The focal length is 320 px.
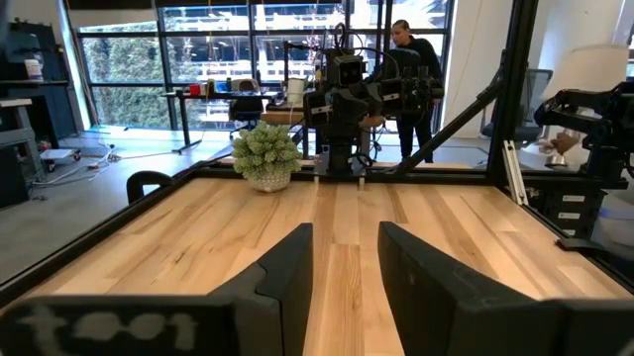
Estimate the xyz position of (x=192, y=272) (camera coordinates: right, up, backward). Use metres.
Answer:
(-0.169, -0.122, -0.426)

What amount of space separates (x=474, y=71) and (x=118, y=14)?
14.946 feet

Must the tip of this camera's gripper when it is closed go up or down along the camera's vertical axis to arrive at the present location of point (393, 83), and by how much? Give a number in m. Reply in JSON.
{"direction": "up", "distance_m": 0.198}

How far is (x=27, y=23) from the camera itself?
3.704 metres

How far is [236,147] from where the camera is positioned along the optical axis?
673 millimetres

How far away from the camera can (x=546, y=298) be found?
37.6cm

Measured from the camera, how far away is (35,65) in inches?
142.56

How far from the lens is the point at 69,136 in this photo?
4.380 m

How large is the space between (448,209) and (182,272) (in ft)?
1.595

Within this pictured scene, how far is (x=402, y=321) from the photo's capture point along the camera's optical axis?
0.085 meters

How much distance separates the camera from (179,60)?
4187 mm

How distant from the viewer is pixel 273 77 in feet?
13.340

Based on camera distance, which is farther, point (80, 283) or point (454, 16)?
point (454, 16)

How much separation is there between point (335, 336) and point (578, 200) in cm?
72.8

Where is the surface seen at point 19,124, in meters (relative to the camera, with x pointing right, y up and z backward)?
(-3.004, 0.572, -3.182)

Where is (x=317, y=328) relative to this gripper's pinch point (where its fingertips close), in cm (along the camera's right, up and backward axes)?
(-1.2, -13.4, -22.2)

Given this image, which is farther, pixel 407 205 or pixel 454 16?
pixel 454 16

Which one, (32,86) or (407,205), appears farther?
(32,86)

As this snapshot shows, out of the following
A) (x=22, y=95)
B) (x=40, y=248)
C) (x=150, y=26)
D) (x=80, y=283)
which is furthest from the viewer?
(x=150, y=26)

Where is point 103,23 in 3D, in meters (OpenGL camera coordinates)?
(-2.831, 2.077, -4.167)

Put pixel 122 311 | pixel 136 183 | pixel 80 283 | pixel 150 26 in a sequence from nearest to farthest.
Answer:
1. pixel 122 311
2. pixel 80 283
3. pixel 136 183
4. pixel 150 26

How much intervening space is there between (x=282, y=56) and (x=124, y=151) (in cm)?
246.1

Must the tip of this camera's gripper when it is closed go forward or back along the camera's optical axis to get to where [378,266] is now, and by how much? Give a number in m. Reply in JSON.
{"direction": "forward", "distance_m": 0.330}

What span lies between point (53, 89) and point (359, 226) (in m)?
5.048

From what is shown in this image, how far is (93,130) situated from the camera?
15.081 ft

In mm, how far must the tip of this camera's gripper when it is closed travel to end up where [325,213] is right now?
502

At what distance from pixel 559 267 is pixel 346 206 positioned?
0.351 metres
